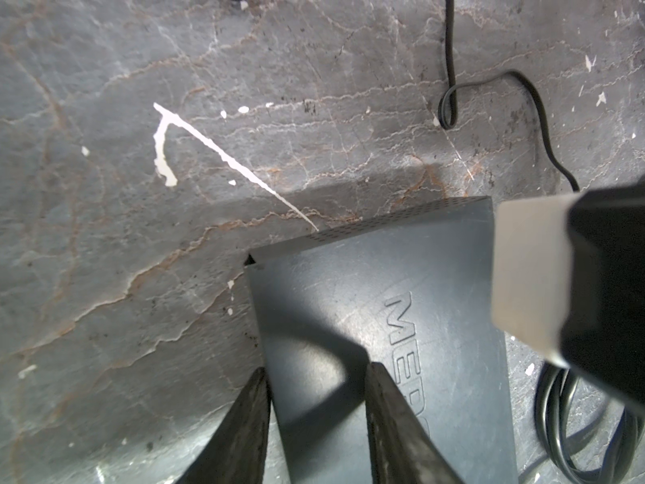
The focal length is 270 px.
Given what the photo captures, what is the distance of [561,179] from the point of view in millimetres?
168

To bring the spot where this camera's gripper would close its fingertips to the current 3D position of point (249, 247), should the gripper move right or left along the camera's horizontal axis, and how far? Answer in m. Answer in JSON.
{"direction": "left", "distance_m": 0.025}

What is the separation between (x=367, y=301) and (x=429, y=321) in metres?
0.029

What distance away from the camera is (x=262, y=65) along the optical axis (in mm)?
98

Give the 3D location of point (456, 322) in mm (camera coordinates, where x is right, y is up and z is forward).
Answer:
(54, -30, 112)

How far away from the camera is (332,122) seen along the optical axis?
11.0 centimetres

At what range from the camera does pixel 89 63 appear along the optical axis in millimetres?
80

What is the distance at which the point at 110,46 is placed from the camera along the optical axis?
0.265ft

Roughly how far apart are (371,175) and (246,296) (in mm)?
70

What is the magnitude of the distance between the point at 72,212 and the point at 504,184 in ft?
0.629

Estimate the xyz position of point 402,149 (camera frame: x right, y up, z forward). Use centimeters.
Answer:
(3.7, 4.0, 12.3)

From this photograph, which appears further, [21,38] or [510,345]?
[510,345]

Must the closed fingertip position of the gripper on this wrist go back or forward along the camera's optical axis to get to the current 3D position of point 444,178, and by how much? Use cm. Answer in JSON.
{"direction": "forward", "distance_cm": 3.8}

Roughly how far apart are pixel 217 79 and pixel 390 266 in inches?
3.42

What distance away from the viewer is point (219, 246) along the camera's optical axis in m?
0.099

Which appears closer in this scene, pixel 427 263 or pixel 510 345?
pixel 427 263

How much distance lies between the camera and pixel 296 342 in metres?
0.087

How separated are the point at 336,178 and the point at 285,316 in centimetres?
5.7

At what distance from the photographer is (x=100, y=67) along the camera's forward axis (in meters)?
0.081

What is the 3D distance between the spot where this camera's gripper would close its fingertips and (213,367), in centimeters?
3.9

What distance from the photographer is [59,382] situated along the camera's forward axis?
3.39 inches

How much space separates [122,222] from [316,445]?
0.310 feet

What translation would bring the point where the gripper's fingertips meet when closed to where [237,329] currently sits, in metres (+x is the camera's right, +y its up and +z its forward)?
(-0.030, 0.016, 0.008)

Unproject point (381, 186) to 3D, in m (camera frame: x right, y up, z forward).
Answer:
(0.026, 0.024, 0.121)

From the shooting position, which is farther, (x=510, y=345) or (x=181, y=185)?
(x=510, y=345)
